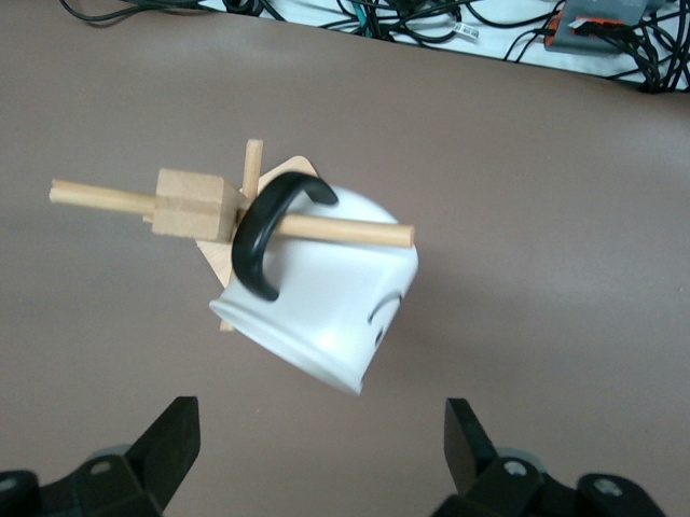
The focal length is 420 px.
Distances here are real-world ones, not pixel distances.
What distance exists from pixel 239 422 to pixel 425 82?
467 millimetres

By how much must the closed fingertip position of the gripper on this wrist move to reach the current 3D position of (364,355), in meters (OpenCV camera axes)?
(0.019, -0.016, 0.045)

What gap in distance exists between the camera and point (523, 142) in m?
0.514

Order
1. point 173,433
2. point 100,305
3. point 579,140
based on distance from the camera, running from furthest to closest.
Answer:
point 579,140 → point 100,305 → point 173,433

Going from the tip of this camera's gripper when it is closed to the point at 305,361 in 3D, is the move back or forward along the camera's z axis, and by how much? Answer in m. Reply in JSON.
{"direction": "forward", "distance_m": 0.032}

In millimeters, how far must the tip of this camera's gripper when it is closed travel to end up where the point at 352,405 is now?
353

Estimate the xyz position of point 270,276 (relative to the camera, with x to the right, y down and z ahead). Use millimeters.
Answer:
(-37, 6, 200)

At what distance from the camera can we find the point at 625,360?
20.39 inches

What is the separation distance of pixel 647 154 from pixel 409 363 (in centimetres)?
39.9

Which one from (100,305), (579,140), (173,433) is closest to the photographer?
(173,433)

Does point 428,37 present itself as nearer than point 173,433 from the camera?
No

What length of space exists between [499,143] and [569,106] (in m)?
0.103

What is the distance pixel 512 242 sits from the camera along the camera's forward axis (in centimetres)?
51.2

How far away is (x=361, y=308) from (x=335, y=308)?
13 millimetres

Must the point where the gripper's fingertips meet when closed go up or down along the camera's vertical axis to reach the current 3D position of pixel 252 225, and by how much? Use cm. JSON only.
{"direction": "up", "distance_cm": 7.8}

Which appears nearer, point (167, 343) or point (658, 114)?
point (167, 343)

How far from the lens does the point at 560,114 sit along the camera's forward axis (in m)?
0.516

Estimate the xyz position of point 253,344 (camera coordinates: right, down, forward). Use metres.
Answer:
(-0.112, 0.096, 0.495)

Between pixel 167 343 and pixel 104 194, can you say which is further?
pixel 167 343

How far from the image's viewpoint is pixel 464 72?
51.0 centimetres

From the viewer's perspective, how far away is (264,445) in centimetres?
49.4

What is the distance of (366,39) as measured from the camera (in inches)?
19.87

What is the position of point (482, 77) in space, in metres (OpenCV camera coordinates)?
(0.165, -0.229, 0.512)

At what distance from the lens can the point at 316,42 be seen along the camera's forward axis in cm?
50.2

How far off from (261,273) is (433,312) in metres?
0.359

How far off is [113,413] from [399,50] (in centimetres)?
55.1

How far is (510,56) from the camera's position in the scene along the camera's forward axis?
0.518m
